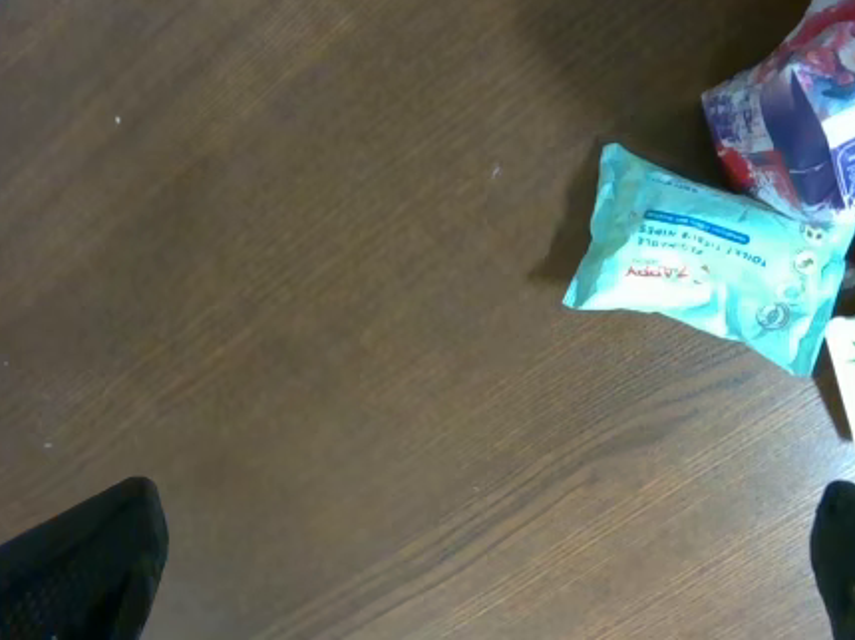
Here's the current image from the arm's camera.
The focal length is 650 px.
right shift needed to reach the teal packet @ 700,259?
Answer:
yep
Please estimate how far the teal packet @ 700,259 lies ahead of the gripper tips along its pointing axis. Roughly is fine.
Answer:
0.21 metres ahead.
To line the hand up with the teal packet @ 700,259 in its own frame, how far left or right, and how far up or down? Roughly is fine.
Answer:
Move 0.10 metres to the right and 0.05 metres down.
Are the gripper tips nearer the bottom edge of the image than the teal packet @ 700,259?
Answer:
Yep.
